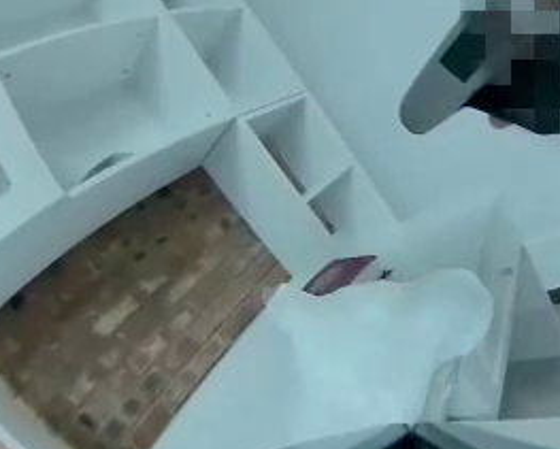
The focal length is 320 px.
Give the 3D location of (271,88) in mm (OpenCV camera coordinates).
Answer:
(-41, -415, 993)

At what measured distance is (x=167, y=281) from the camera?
34.27 inches

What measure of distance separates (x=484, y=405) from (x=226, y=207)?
2.892ft

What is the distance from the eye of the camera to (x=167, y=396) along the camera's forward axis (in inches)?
29.83

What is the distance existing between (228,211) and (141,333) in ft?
1.417

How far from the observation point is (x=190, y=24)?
0.852 m

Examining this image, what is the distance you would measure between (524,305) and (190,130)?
1062mm

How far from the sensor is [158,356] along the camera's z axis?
0.789m

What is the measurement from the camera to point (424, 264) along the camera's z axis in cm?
62.5

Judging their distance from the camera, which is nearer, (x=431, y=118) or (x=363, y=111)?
(x=431, y=118)

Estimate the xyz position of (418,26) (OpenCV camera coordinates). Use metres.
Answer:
(0.392, -0.652, 0.891)

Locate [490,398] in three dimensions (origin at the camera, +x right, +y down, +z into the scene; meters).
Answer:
(0.307, 0.274, 0.375)

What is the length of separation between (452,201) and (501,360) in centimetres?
52.4

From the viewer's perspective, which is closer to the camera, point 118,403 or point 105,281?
point 118,403

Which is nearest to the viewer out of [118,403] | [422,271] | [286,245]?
[422,271]

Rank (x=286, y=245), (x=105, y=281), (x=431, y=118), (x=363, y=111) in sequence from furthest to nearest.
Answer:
(x=363, y=111)
(x=286, y=245)
(x=105, y=281)
(x=431, y=118)

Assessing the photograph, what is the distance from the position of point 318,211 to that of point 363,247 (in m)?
0.216

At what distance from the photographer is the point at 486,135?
0.913 m

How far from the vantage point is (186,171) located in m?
0.931

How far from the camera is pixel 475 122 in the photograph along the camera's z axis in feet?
3.014

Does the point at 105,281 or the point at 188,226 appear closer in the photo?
the point at 105,281

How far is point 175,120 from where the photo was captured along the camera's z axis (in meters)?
0.894

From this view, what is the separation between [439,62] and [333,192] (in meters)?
0.918
